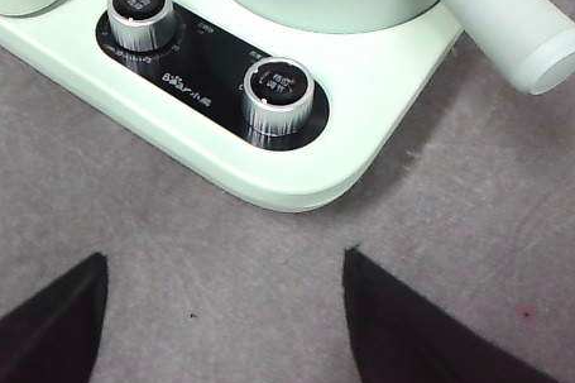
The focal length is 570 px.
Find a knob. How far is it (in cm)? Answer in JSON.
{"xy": [140, 5], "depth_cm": 28.8}
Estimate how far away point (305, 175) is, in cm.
25.9
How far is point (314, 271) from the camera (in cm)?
29.1
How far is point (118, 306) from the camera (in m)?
0.281
